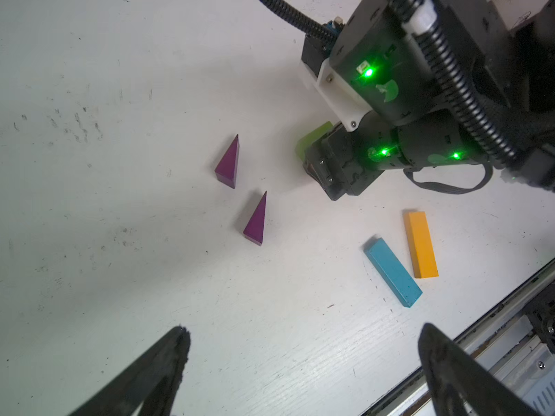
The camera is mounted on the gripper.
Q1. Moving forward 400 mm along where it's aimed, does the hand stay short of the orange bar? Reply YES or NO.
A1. NO

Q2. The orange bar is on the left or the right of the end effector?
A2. Right

